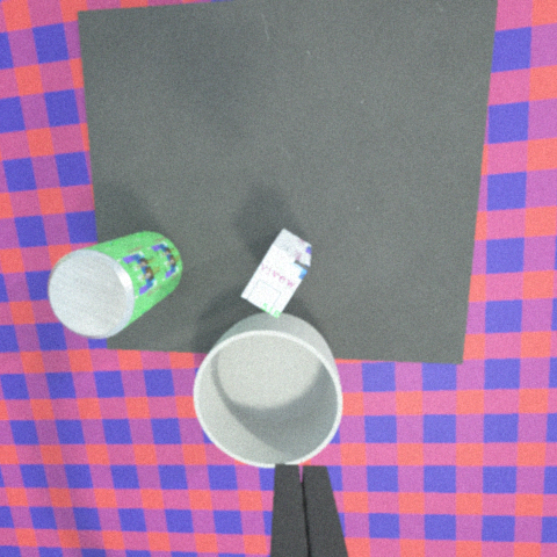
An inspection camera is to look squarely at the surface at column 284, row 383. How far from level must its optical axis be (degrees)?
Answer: 90 deg
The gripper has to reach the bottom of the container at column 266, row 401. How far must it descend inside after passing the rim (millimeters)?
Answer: 64 millimetres
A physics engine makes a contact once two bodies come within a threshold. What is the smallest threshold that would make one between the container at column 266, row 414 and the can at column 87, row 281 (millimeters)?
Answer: 62 millimetres
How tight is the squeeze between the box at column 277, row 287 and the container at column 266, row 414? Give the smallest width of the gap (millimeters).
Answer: 25 millimetres
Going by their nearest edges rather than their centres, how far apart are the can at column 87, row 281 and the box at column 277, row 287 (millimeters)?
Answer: 74 millimetres
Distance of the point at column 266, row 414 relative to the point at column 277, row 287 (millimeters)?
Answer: 191 millimetres
